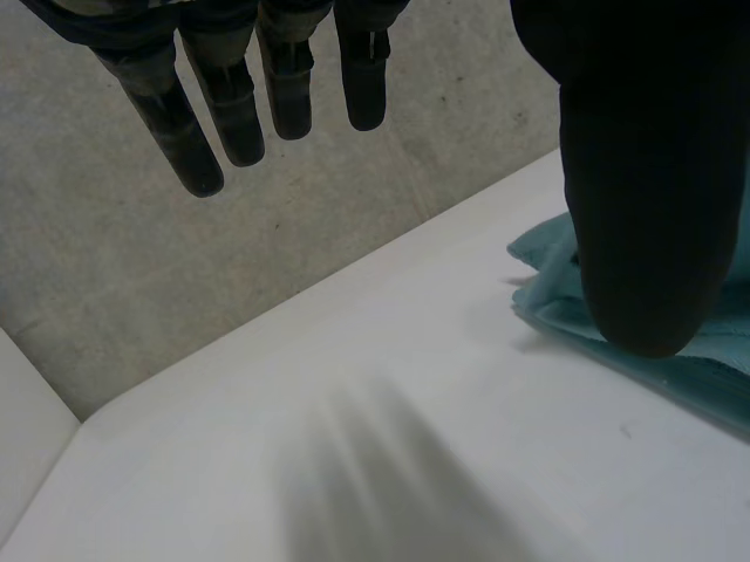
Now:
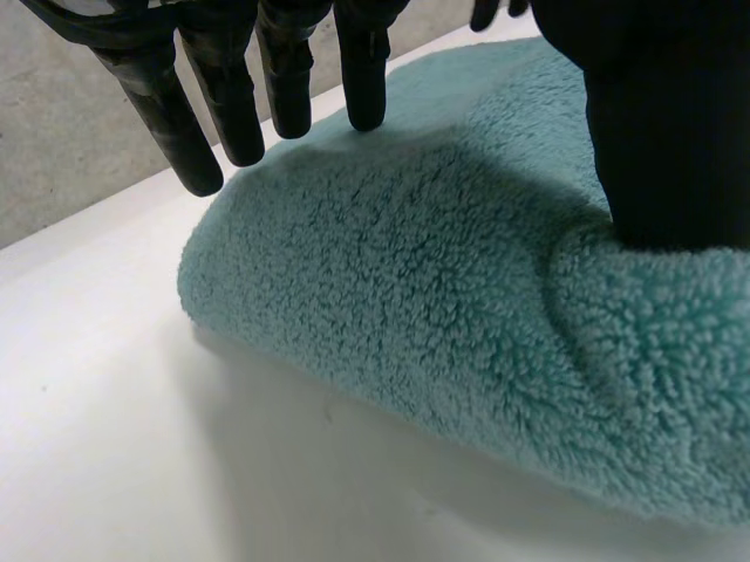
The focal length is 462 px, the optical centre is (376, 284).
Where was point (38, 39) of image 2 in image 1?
[308, 155]
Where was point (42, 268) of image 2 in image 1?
[308, 324]
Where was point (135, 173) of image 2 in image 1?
[363, 249]
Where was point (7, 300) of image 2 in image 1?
[289, 347]
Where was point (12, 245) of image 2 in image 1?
[277, 306]
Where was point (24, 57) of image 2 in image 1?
[298, 169]
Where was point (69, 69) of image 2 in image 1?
[325, 173]
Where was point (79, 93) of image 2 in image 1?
[329, 189]
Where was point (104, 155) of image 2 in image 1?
[342, 235]
